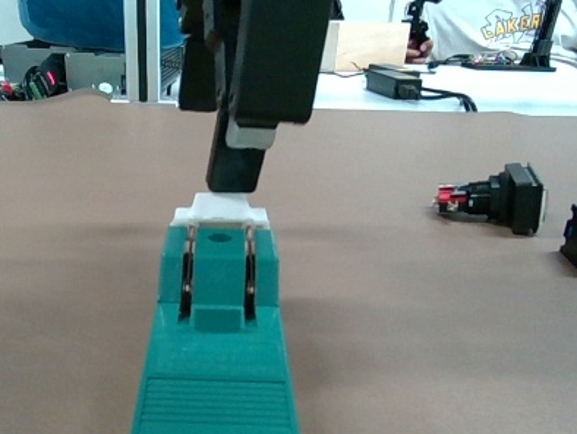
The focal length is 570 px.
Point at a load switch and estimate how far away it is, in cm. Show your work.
Position in the image: (214, 380)
Edge pixels: (146, 359), (289, 362)
Size in pixels = sqrt((289 - 146)**2 + (362 - 359)**2) = 143 px
Real size ~ 4.2 cm
Distance from the camera = focal length * real size / size in pixels = 570 * 4.2 / 143 = 16.7 cm
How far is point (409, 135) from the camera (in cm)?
59.4
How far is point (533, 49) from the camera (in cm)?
147.7
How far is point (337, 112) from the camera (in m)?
0.706
